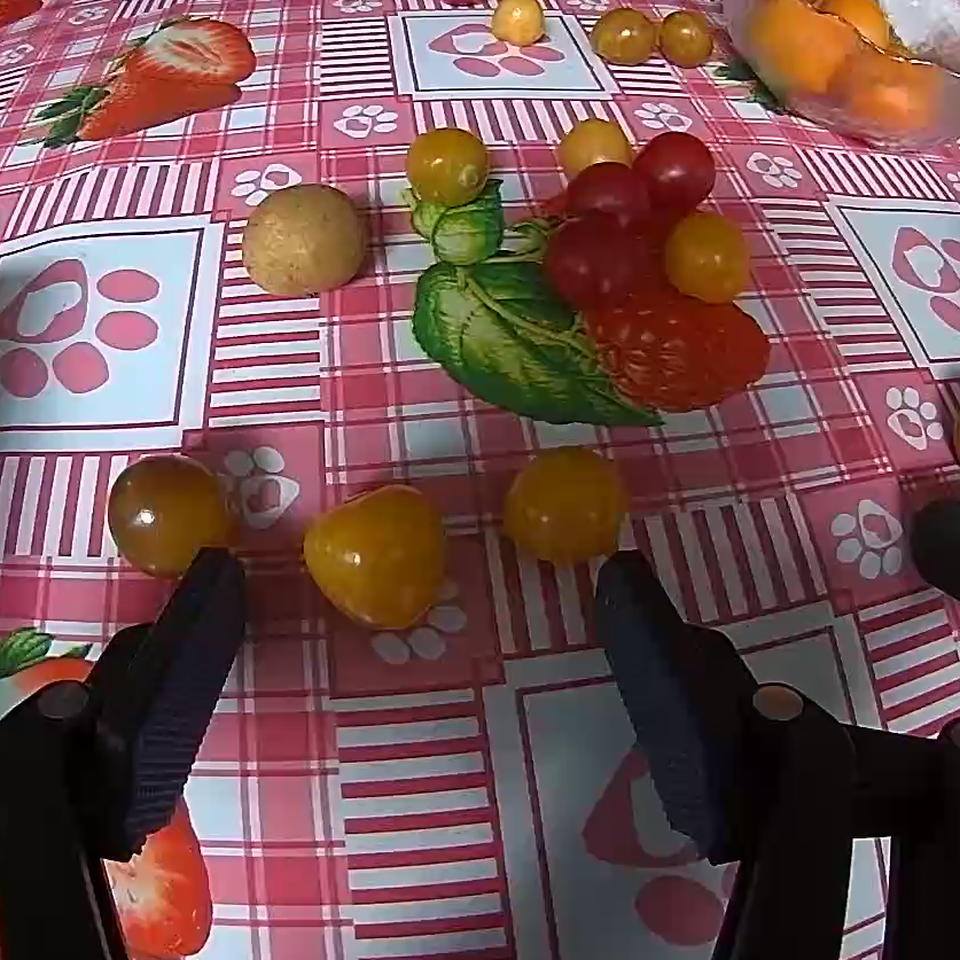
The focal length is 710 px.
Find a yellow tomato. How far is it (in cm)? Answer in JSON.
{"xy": [375, 554], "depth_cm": 10.8}
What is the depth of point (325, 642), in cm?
11.8
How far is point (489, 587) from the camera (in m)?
0.124
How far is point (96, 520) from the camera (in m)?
0.131
